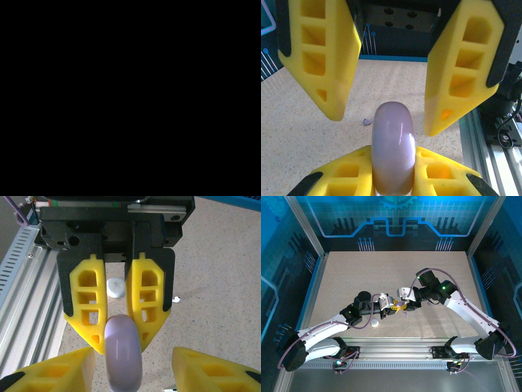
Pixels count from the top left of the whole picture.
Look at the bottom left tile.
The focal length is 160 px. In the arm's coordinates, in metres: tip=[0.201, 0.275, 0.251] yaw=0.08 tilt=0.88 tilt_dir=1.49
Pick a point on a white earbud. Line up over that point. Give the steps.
White earbud: at (176, 299)
Spot straight below the gripper: (133, 354)
Error right in the image ≈ 0.148 m
Error up in the image ≈ 0.137 m
Image right, in the arm's axes = (cos(yaw), sin(yaw)) = (cos(0.08), sin(0.08)) = (0.997, 0.080)
Image up, in the arm's axes = (-sin(yaw), cos(yaw)) = (-0.080, 0.997)
Move = error right × image right + error up × image up = 0.148 × (0.997, 0.080) + 0.137 × (-0.080, 0.997) = (0.137, 0.148) m
New position = tip + move = (0.201, 0.275) + (0.137, 0.148) = (0.338, 0.423) m
Length of the move = √(0.137² + 0.148²) = 0.202 m
Lined up before the move (within 0.02 m)? 0.202 ≥ 0.02, so no
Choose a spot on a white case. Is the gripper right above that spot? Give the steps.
White case: at (115, 288)
Spot straight below the gripper: (133, 354)
Error right in the image ≈ 0.003 m
Error up in the image ≈ 0.151 m
Image right, in the arm's axes = (cos(yaw), sin(yaw)) = (cos(0.08), sin(0.08)) = (0.997, 0.080)
Image up, in the arm's axes = (-sin(yaw), cos(yaw)) = (-0.080, 0.997)
Move = error right × image right + error up × image up = 0.003 × (0.997, 0.080) + 0.151 × (-0.080, 0.997) = (-0.009, 0.151) m
New position = tip + move = (0.201, 0.275) + (-0.009, 0.151) = (0.192, 0.426) m
Length of the move = √((-0.009)² + 0.151²) = 0.151 m
Lined up (within 0.02 m)? 0.151 ≥ 0.02, so no
